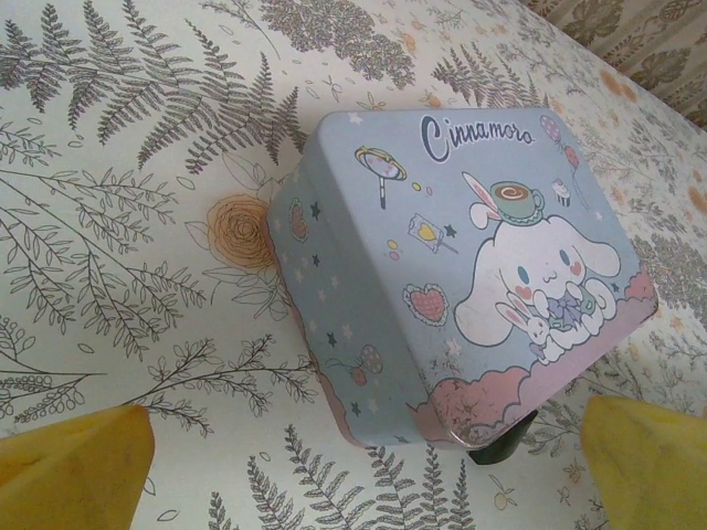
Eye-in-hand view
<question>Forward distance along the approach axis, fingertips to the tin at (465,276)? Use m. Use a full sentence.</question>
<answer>Counting only the direction the gripper points, the tin is ahead of the jaw tips by 0.076 m.</answer>
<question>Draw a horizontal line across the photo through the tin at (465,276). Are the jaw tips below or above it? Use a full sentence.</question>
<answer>In the photo, the jaw tips are below the tin at (465,276).</answer>
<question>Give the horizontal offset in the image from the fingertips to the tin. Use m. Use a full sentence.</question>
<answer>I need to move sideways to line up with the tin, and the move is 0.039 m right.</answer>
